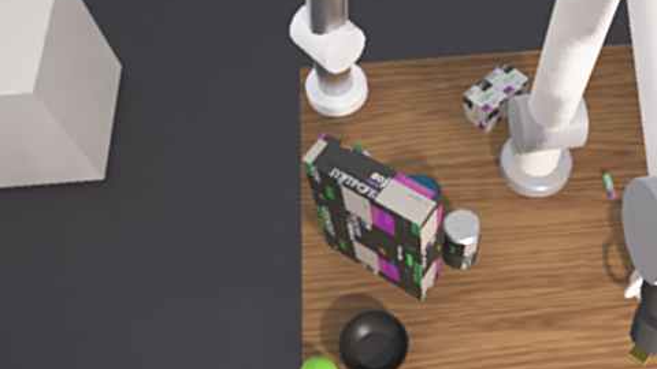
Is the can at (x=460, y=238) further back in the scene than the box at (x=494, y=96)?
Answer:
no
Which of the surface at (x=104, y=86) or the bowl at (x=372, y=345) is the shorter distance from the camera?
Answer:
bowl at (x=372, y=345)
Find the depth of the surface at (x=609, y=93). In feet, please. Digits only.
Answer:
4.6
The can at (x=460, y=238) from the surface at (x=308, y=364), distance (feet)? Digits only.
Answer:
1.1
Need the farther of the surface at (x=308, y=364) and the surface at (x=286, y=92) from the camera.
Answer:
surface at (x=286, y=92)
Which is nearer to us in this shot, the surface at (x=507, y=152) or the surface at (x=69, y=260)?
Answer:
surface at (x=507, y=152)
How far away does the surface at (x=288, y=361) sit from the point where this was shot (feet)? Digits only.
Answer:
6.0
